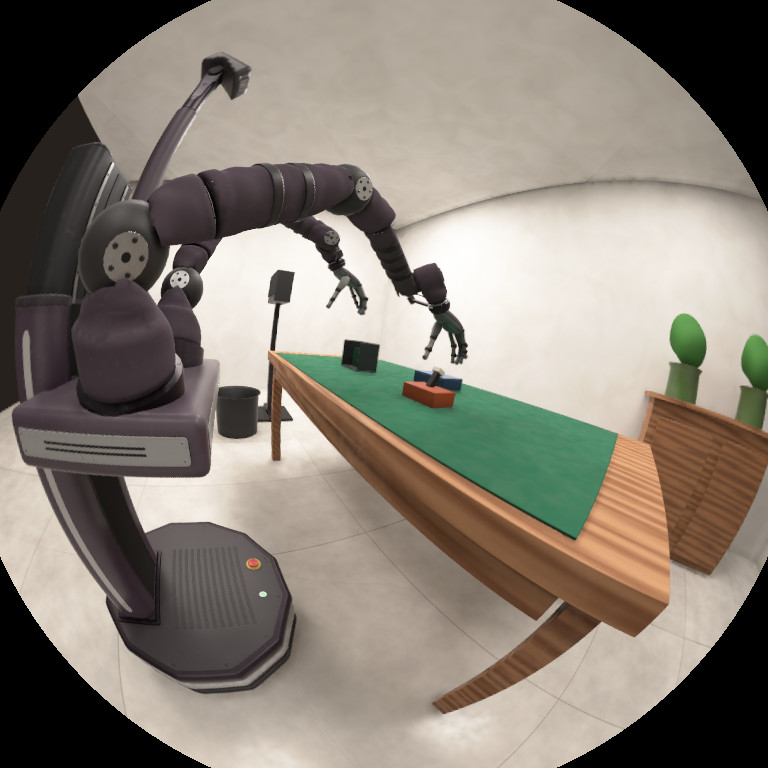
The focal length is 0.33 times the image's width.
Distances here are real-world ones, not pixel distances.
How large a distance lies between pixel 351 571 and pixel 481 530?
901mm

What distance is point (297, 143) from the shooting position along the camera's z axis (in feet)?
5.60

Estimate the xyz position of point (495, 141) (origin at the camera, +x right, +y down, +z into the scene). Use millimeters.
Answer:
(1010, -2197, 1382)

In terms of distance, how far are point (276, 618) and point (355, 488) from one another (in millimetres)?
1127

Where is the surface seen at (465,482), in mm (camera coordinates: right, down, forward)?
(114, 138, 324)

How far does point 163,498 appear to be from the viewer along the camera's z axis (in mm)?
923

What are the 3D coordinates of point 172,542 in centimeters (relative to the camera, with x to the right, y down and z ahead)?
(-69.7, 52.3, 51.0)

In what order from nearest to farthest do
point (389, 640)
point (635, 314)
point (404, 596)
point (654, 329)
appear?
point (389, 640) → point (404, 596) → point (654, 329) → point (635, 314)

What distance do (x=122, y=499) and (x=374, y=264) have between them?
14.257ft

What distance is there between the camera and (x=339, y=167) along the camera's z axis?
11.36 inches

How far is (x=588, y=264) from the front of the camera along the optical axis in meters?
1.61

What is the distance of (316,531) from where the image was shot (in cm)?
108.4

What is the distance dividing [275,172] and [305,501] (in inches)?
57.89

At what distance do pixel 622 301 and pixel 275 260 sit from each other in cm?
409.4

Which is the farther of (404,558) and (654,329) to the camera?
(654,329)

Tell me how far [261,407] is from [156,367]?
2688 millimetres

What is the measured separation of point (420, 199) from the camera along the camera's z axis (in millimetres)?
2829

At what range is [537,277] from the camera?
2.08 metres

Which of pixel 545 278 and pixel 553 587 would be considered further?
pixel 545 278

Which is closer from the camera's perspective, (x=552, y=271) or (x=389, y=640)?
(x=389, y=640)

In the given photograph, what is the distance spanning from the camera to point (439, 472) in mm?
347

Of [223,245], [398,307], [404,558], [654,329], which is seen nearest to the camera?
[404,558]

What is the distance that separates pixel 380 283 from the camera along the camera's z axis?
4.14 metres
